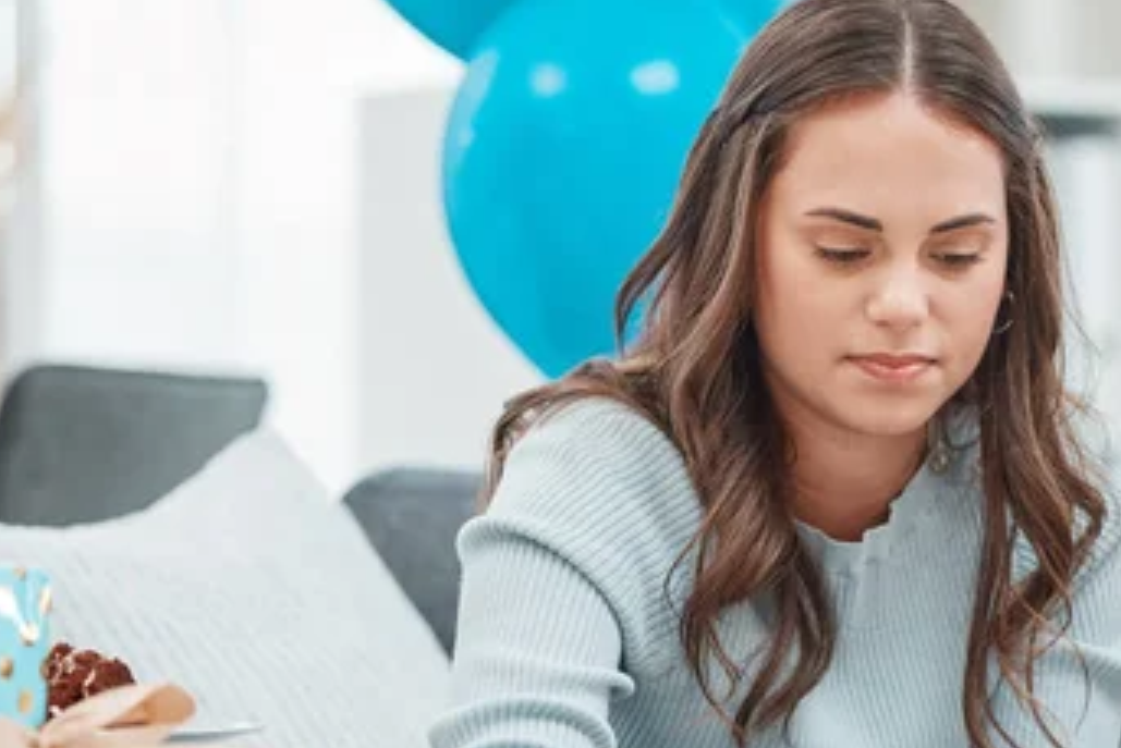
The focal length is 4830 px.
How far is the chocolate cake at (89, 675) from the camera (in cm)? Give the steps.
Edges: (43, 679), (135, 679)
Actual size ~ 4.7 cm
Size in the image = 135 - 43 = 92 px
Distance = focal length * actual size / size in the image = 4830 * 4.7 / 92 = 246.8 cm
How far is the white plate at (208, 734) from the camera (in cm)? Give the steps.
Edges: (168, 737), (260, 731)
Actual size ~ 4.3 cm
Size in the image = sqrt((260 - 168)**2 + (737 - 731)**2) = 92 px
Distance = focal length * actual size / size in the image = 4830 * 4.3 / 92 = 225.8 cm
